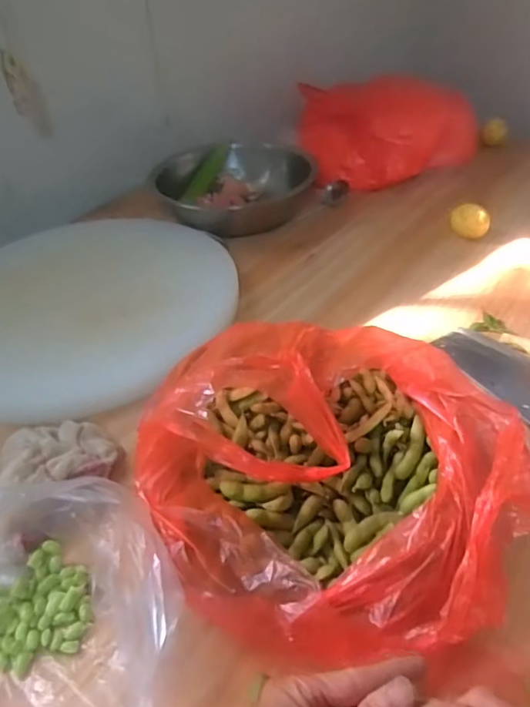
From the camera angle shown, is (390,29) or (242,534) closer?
(242,534)

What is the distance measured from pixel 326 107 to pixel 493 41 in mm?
435

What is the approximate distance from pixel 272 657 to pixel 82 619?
0.148m

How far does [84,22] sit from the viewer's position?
33.94 inches

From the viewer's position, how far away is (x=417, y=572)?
367 mm

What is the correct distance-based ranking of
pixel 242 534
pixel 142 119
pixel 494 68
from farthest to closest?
1. pixel 494 68
2. pixel 142 119
3. pixel 242 534

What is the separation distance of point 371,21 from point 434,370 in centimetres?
100.0

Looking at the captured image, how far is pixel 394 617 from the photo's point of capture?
1.178 ft

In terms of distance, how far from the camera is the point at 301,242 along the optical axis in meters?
0.837

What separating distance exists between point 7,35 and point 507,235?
0.792 metres

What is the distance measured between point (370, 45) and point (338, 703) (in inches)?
48.16

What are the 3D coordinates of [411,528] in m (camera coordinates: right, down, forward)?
(0.105, 0.125, 0.381)

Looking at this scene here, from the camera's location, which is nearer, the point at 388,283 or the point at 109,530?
the point at 109,530

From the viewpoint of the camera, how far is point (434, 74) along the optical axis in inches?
46.44

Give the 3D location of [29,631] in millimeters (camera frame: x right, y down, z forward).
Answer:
(-177, 209, 400)

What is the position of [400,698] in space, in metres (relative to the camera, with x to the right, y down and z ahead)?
(0.076, 0.194, 0.300)

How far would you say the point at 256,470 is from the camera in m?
0.392

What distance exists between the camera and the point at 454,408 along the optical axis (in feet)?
1.382

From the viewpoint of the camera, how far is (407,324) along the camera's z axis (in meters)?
0.667

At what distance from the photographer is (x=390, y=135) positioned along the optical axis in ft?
3.059

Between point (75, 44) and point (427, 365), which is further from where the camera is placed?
point (75, 44)

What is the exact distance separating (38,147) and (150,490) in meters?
0.732

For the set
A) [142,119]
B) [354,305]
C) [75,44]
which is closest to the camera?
[354,305]
